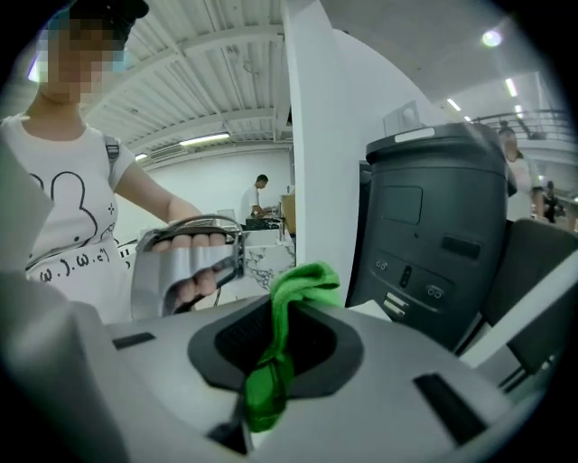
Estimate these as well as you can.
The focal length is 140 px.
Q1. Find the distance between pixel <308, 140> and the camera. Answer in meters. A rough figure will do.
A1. 0.45 m

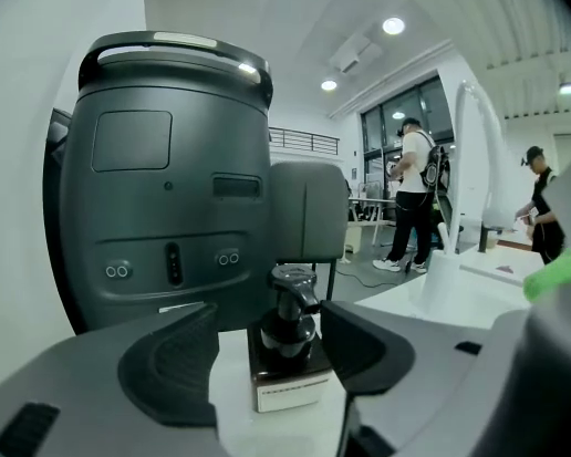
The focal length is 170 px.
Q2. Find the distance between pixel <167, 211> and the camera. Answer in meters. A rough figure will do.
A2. 0.27 m

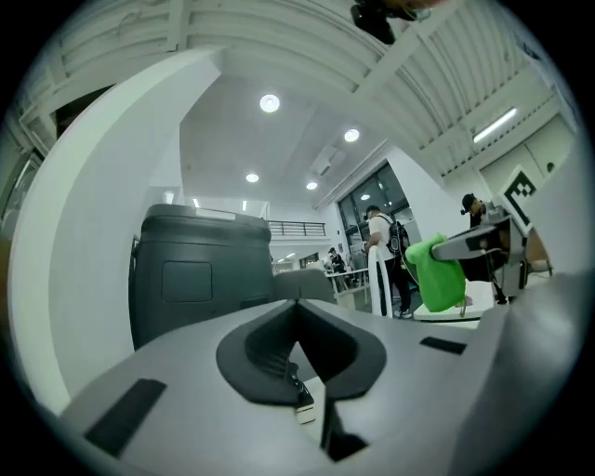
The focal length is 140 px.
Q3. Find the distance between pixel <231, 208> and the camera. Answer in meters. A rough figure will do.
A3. 5.60 m

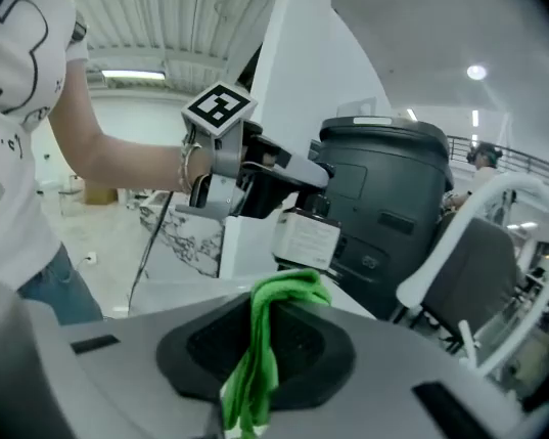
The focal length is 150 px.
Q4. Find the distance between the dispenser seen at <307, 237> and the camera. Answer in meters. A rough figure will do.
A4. 0.16 m

